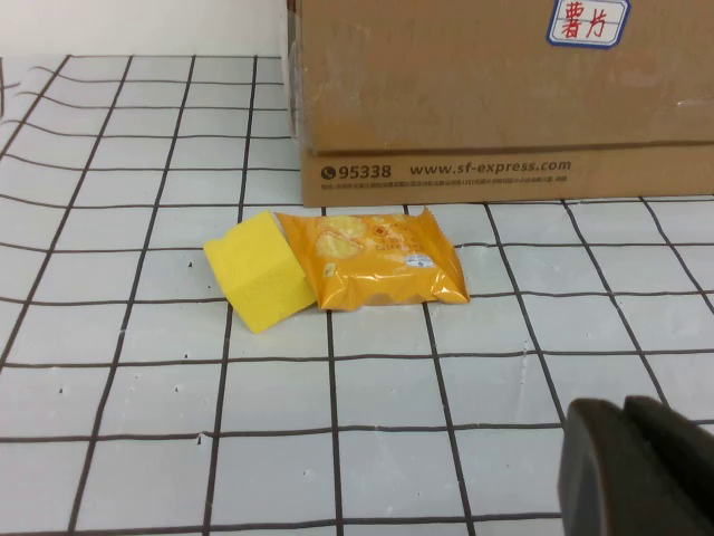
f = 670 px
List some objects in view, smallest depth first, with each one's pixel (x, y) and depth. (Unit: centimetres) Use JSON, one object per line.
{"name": "yellow cube", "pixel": [254, 267], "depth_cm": 30.7}
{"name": "orange snack packet", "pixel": [350, 262], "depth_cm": 32.2}
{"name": "brown cardboard box", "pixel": [397, 101], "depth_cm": 35.4}

